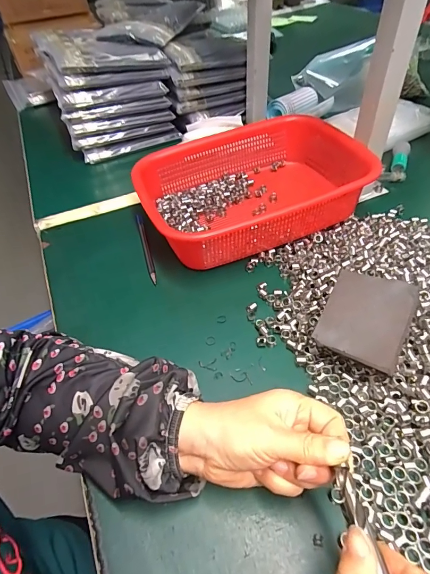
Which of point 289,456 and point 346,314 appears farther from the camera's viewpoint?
point 346,314

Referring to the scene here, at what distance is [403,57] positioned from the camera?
0.406 m

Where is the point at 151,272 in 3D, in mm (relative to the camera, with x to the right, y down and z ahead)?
(-78, -17, 444)

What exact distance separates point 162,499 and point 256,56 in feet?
2.239

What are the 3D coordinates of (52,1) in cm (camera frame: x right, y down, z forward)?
(-53.5, -93.5, 119.4)

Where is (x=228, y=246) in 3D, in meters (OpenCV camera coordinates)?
(0.016, -0.049, 0.439)

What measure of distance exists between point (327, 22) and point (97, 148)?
113.4 cm

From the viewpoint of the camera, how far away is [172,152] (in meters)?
0.521

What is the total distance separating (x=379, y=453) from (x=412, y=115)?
1.902ft

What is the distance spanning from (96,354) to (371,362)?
9.00 inches

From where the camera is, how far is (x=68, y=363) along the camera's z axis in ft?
0.943

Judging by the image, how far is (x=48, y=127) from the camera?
982 mm

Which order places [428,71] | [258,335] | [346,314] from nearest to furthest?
[346,314] → [258,335] → [428,71]

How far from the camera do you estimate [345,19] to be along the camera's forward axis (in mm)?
1299

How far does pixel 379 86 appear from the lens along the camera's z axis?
43.1 cm

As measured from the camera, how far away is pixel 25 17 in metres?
1.302

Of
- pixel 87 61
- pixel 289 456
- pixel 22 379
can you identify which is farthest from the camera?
pixel 87 61

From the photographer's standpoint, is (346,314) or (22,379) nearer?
(22,379)

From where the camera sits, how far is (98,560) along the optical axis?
0.253m

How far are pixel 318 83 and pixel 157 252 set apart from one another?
0.625m

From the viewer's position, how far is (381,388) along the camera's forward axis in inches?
12.79

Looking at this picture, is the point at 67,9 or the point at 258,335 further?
the point at 67,9

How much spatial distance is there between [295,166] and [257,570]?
1.691 feet
